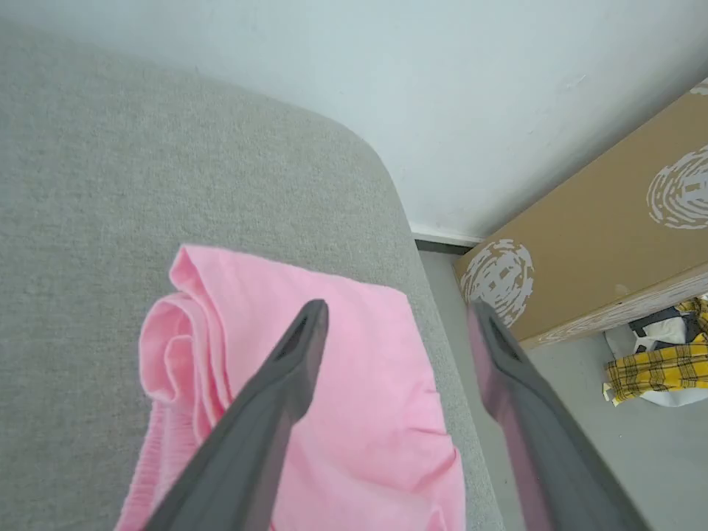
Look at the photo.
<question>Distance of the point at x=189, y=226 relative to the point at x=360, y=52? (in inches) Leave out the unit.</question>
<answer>12.7</answer>
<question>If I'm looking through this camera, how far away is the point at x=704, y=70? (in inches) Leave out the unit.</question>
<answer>20.9</answer>
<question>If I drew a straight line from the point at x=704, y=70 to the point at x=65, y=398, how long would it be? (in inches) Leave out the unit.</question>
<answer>35.3</answer>
